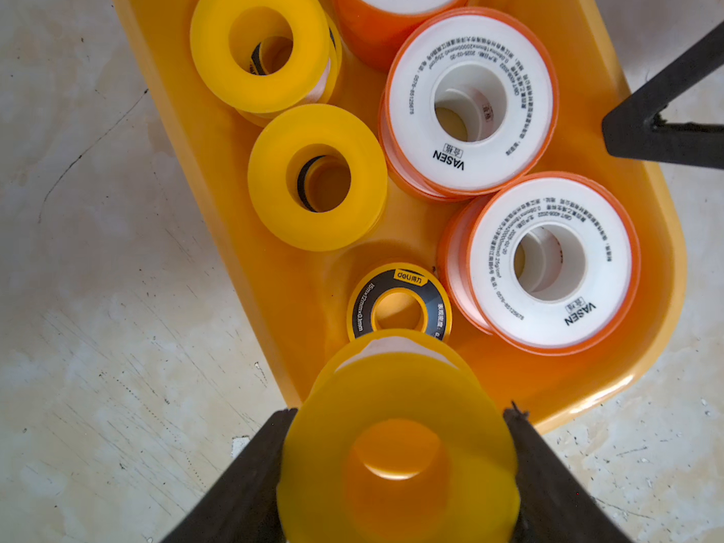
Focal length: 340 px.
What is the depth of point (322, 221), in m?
0.14
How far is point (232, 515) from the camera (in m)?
0.06
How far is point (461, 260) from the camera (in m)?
0.15
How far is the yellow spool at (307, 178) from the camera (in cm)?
13.8
